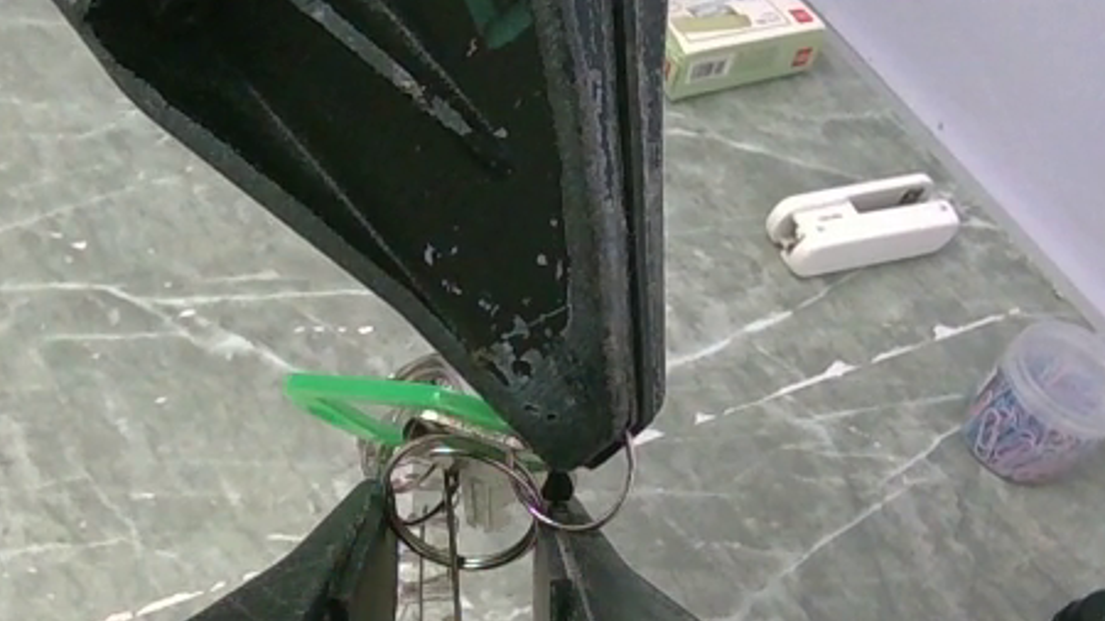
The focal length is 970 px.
Gust hitting the white stapler on its centre-facing side: would it move right or left in the photo?
a: left
b: right
-> b
Right or left: which direction should I push the white stapler to close its gap with the photo's centre line?
a: right
b: left
-> b
